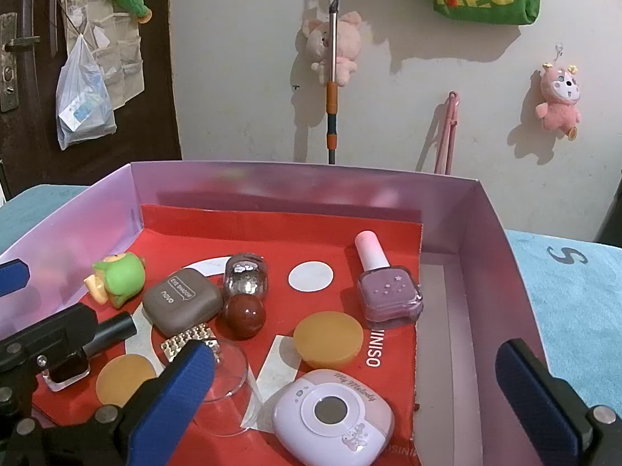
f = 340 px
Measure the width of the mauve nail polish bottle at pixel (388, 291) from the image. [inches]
Approx. 1.3 in
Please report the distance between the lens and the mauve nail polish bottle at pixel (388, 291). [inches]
Approx. 7.9 in
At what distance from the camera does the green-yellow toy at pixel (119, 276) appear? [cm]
Approx. 19.3 cm
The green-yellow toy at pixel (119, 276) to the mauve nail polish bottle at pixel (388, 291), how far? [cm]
Approx. 18.1 cm
